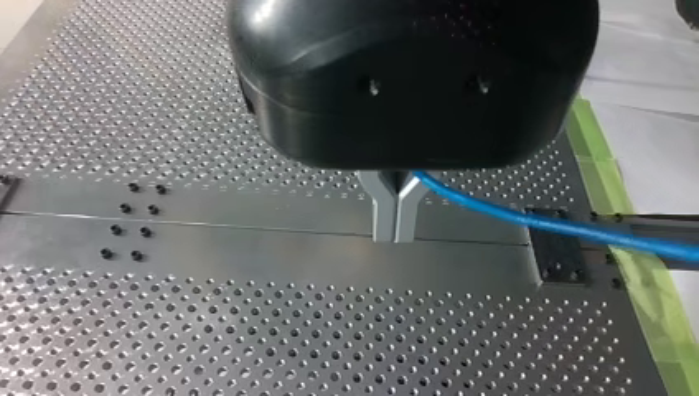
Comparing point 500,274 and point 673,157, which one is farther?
point 673,157

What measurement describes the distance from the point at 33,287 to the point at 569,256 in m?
0.544

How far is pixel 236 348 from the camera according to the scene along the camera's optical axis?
457 mm

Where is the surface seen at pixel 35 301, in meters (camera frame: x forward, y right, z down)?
(0.474, -0.302, 0.082)

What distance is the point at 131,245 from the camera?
0.519 metres

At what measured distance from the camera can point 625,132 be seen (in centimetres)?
68.3

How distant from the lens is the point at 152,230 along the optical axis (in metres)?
0.533

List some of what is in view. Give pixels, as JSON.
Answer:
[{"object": "blue cable", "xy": [511, 216]}]

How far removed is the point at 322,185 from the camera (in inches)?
23.20

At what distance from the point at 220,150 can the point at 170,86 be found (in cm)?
14.7

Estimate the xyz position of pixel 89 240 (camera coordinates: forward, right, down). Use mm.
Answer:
(520, -274, 27)

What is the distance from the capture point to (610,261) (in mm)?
547

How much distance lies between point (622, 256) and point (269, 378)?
39.4cm

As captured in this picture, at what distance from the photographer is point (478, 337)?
48.0cm

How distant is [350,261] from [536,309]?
19.4cm

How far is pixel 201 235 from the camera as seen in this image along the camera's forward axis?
53.3 cm

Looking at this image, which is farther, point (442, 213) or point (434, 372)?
point (442, 213)

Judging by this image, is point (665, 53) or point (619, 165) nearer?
point (619, 165)
